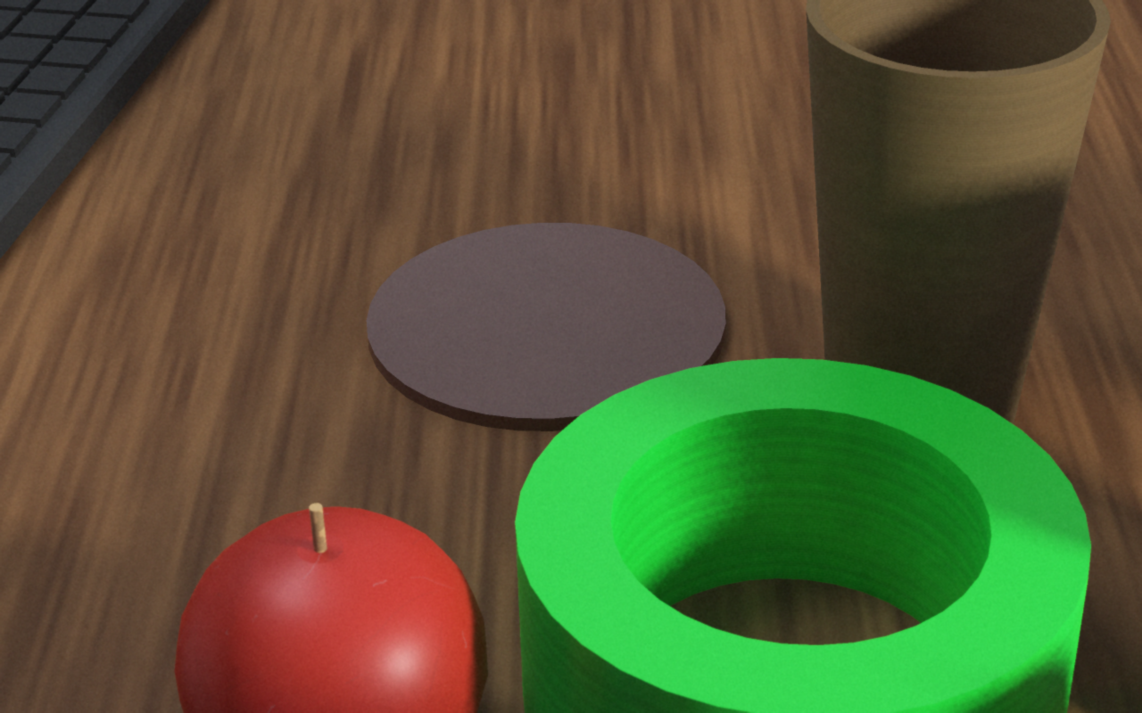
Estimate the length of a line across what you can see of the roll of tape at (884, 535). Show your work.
True size ≈ 11.4 cm
Edge pixels: (516, 535), (1088, 535)
Size in the image = 1088 - 516 = 572 px
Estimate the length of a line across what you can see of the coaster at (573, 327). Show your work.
True size ≈ 9.6 cm
Edge pixels: (367, 327), (724, 327)
Size in the image = 724 - 367 = 357 px
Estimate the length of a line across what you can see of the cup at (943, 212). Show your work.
True size ≈ 5.6 cm
Edge pixels: (817, 212), (1063, 212)
Size in the image = 1063 - 817 = 246 px
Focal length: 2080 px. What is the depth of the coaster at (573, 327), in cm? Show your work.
Distance from the camera = focal length * true size / size in the image = 2080 * 9.6 / 357 = 55.9 cm
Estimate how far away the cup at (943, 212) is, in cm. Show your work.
Distance from the camera = focal length * true size / size in the image = 2080 * 5.6 / 246 = 47.3 cm
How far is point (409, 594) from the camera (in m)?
0.40
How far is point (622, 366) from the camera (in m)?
0.54
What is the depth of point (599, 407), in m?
0.45
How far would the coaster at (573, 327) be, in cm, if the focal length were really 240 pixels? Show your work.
Distance from the camera = focal length * true size / size in the image = 240 * 9.6 / 357 = 6.5 cm
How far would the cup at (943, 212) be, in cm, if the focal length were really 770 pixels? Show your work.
Distance from the camera = focal length * true size / size in the image = 770 * 5.6 / 246 = 17.5 cm
